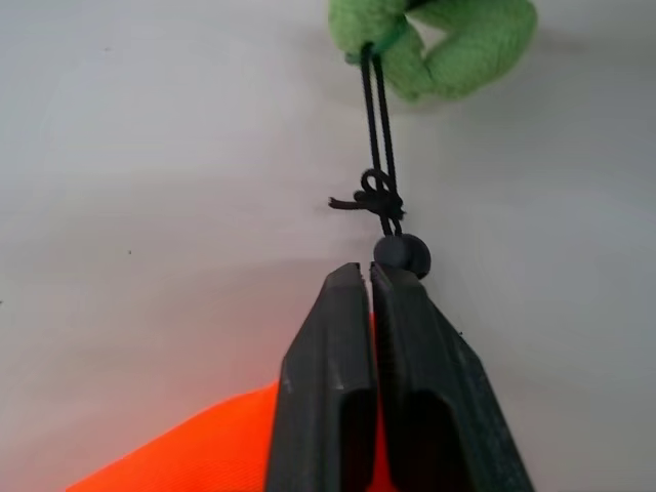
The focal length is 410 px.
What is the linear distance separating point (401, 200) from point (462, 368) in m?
0.079

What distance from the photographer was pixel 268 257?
134mm

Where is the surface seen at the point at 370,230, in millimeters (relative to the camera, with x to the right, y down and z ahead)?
(14, -6, 138)

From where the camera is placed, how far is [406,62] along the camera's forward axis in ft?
0.439

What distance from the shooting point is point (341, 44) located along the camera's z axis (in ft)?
0.434

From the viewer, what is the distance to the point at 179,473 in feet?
0.269

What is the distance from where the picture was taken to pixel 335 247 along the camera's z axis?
0.135 m

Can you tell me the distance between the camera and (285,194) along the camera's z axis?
0.470 ft

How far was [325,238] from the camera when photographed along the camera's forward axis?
0.137m

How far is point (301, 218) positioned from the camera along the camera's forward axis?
0.458 feet

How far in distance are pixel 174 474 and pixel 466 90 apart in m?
0.142

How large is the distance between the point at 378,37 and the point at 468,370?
10.9 centimetres

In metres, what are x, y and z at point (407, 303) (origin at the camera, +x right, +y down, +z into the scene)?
(0.015, 0.010, 0.075)

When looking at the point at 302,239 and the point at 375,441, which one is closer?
the point at 375,441

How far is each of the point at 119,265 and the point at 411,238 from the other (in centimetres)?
9.5

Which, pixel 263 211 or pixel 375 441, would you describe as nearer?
pixel 375 441

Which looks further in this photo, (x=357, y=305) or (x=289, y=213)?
(x=289, y=213)

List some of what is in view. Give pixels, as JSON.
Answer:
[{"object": "black cord bead", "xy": [402, 253]}]
